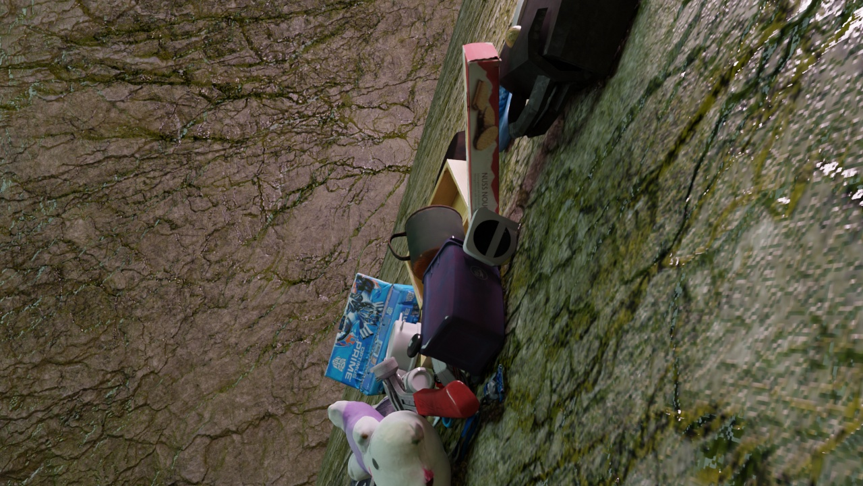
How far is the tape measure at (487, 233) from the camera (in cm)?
77.6
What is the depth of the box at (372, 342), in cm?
131.3
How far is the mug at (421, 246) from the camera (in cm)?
87.2
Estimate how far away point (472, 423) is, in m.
0.674
